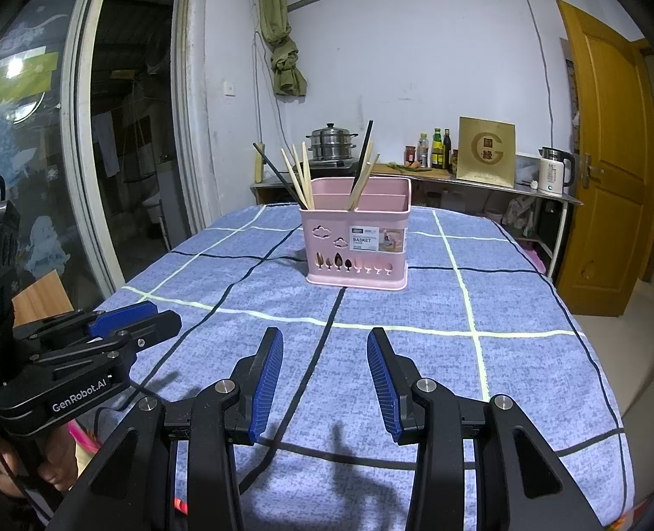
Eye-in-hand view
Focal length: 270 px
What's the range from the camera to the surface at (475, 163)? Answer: 104.9cm
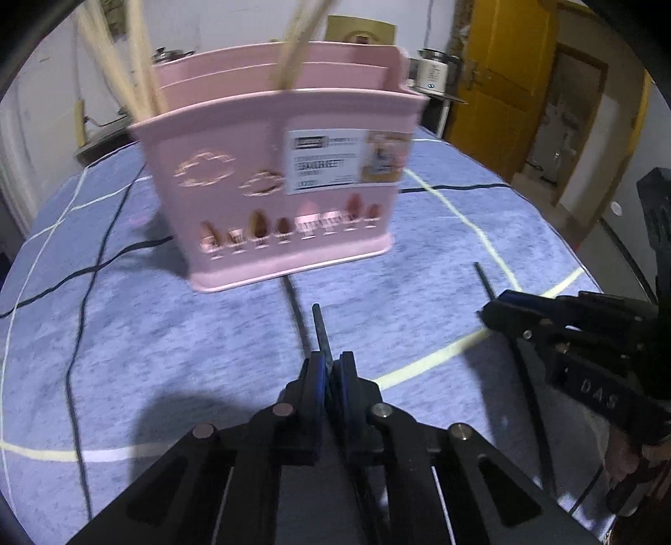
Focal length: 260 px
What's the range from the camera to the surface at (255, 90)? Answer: 10.4cm
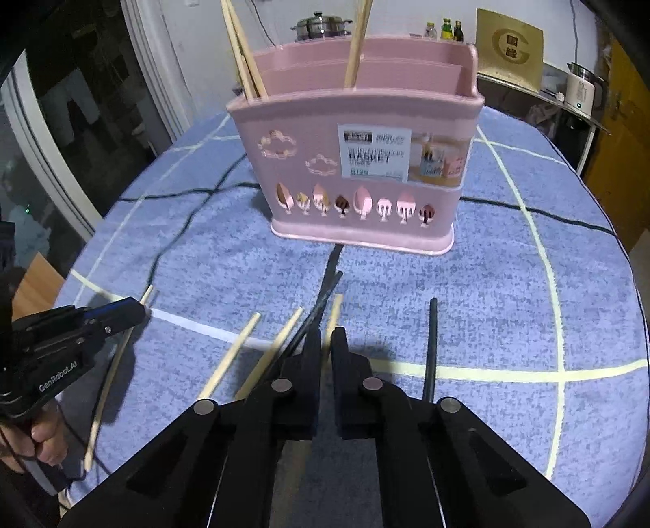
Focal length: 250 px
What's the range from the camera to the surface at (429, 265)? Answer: 15.9cm
